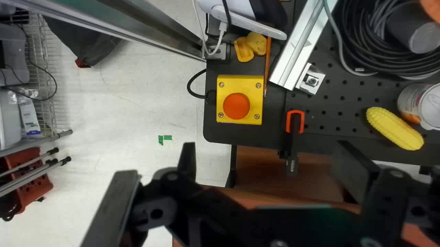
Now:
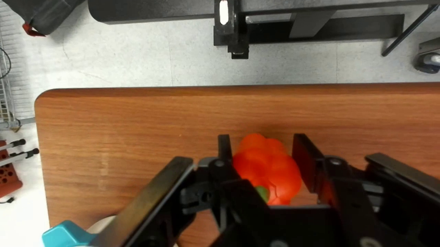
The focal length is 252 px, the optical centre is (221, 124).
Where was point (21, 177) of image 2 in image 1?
[51, 180]
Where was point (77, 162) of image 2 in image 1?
hidden
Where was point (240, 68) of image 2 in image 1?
hidden
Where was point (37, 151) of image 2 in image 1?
[69, 158]
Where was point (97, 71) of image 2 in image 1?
[130, 96]
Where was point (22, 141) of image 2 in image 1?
[56, 149]
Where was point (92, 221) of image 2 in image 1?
out of view
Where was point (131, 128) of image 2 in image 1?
hidden
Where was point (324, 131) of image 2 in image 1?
hidden
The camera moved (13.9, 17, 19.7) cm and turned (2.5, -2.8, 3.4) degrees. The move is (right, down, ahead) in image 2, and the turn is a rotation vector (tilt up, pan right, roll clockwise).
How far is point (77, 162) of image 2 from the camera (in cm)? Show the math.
Match in image 1: hidden, so can't triangulate
Estimated depth ≈ 25.7 cm
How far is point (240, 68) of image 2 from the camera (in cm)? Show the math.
Match in image 1: hidden, so can't triangulate
Estimated depth ≈ 94.9 cm
